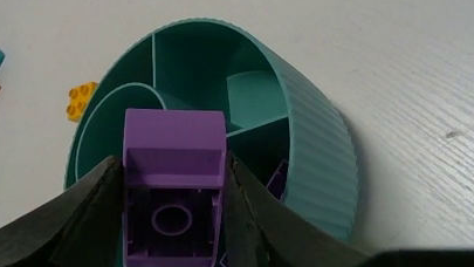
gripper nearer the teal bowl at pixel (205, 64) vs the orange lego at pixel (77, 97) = the teal bowl
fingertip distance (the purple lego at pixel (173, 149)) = 1 cm
